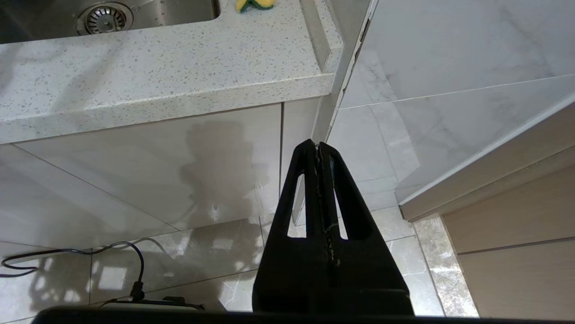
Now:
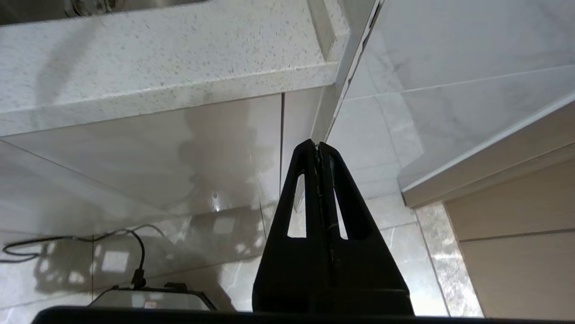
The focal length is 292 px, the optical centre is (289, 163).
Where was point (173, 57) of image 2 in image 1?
[182, 68]
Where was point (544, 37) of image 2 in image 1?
[519, 51]
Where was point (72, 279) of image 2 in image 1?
[67, 297]
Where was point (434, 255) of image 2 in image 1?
[433, 269]
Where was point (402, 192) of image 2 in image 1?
[400, 205]
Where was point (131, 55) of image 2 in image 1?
[144, 67]
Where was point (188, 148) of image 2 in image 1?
[191, 157]
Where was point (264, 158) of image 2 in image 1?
[264, 168]
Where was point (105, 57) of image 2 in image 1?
[120, 69]
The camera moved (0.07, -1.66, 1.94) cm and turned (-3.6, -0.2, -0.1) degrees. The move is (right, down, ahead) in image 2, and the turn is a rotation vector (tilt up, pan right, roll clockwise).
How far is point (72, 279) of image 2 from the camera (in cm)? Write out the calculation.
In image 1: (67, 297)
Lens distortion: small
With the camera's turn undone = (67, 297) rotated by (3.6, 0.2, 0.1) degrees = (74, 275)
Disparity in y = 275 - 279 = -4 px, too small to triangulate
Estimated depth ~ 96.1 cm
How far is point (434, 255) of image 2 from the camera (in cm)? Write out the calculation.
In image 1: (433, 269)
Lens distortion: small
With the camera's turn undone = (433, 269) rotated by (3.6, 0.2, 0.1) degrees = (431, 249)
Disparity in y = 249 - 255 = -6 px, too small to triangulate
Estimated depth ~ 96.5 cm
